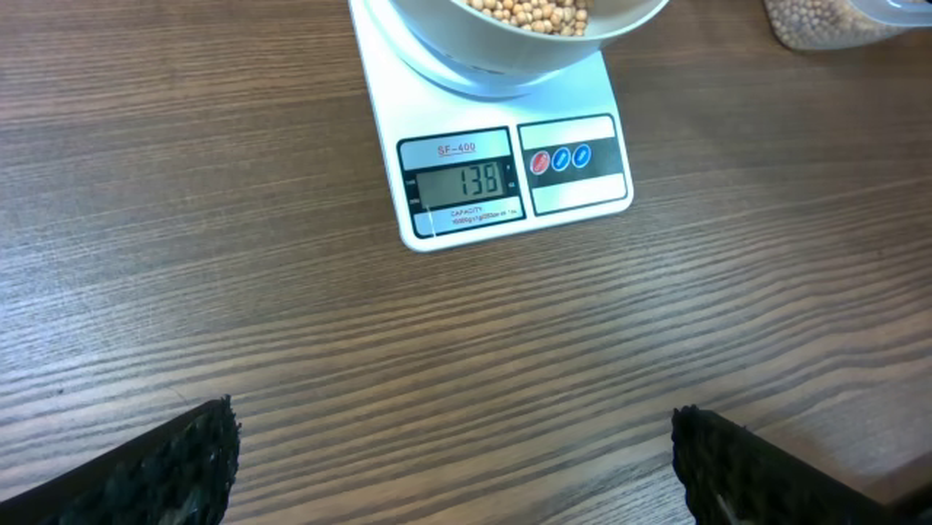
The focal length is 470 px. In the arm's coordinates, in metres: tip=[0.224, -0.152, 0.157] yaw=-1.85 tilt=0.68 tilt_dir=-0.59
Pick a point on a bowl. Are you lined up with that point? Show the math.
Bowl: at (497, 48)
Spot straight below the gripper: (389, 382)
Gap right in the picture ≈ 0.033 m
Gap up in the picture ≈ 0.149 m
Picture right, in the arm's axes = (cos(yaw), sin(yaw)) = (cos(-1.85), sin(-1.85)) = (-0.276, -0.961)
Picture up, in the arm's axes = (-sin(yaw), cos(yaw)) = (0.961, -0.276)
Move = gap right * picture right + gap up * picture up = 0.033 * (-0.276, -0.961) + 0.149 * (0.961, -0.276) = (0.134, -0.073) m
Target = tip + move = (0.224, -0.152) + (0.134, -0.073) = (0.358, -0.225) m
Distance to move = sqrt(0.134^2 + (-0.073)^2) = 0.153 m
Lined up (within 0.02 m)? 0.153 >= 0.02, so no
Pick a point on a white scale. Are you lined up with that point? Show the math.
White scale: at (506, 155)
Spot straight below the gripper: (389, 382)
Gap right in the picture ≈ 0.060 m
Gap up in the picture ≈ 0.129 m
Picture right, in the arm's axes = (cos(yaw), sin(yaw)) = (cos(-1.85), sin(-1.85)) = (-0.276, -0.961)
Picture up, in the arm's axes = (-sin(yaw), cos(yaw)) = (0.961, -0.276)
Move = gap right * picture right + gap up * picture up = 0.060 * (-0.276, -0.961) + 0.129 * (0.961, -0.276) = (0.107, -0.093) m
Target = tip + move = (0.224, -0.152) + (0.107, -0.093) = (0.331, -0.245) m
Distance to move = sqrt(0.107^2 + (-0.093)^2) = 0.142 m
Lined up (within 0.02 m)? 0.142 >= 0.02, so no
